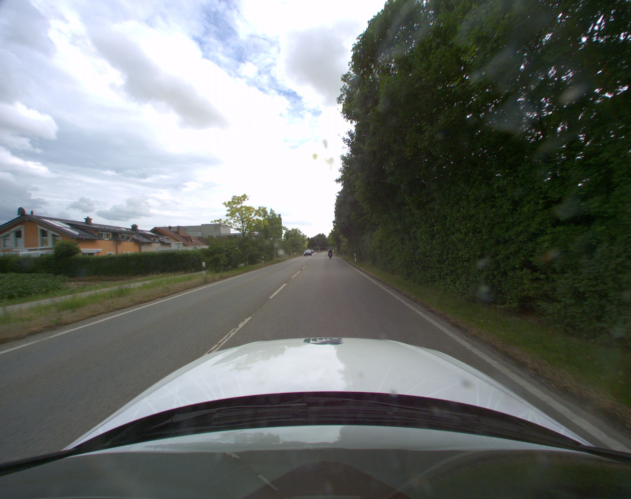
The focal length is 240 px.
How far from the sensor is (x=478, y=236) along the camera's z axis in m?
5.65

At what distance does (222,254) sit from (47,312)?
1158 cm

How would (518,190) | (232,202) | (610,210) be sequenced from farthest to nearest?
(232,202) → (518,190) → (610,210)

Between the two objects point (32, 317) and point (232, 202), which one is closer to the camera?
point (32, 317)

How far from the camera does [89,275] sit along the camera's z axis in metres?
20.9

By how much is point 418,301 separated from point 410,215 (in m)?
3.87

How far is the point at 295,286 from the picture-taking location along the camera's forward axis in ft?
31.2

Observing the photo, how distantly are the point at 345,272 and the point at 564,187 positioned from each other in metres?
11.5

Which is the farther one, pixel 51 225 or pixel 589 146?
pixel 51 225

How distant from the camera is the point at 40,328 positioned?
494 centimetres

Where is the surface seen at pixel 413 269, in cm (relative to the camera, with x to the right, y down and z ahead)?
(392, 88, 986)

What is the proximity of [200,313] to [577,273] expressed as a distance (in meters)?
7.45

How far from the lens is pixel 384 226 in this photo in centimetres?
1295

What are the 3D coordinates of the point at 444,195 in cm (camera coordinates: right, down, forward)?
(351, -147, 663)

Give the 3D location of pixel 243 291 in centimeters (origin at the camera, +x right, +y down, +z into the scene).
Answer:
(-291, 162, 893)

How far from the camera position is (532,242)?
445cm

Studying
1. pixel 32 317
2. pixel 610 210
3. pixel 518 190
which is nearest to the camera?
pixel 610 210

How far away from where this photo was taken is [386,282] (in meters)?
10.2

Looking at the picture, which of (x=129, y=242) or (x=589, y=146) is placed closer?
(x=589, y=146)

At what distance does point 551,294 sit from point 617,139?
2538mm

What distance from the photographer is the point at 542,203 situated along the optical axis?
4145 mm

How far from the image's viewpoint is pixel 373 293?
789 centimetres

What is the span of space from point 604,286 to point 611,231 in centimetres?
80
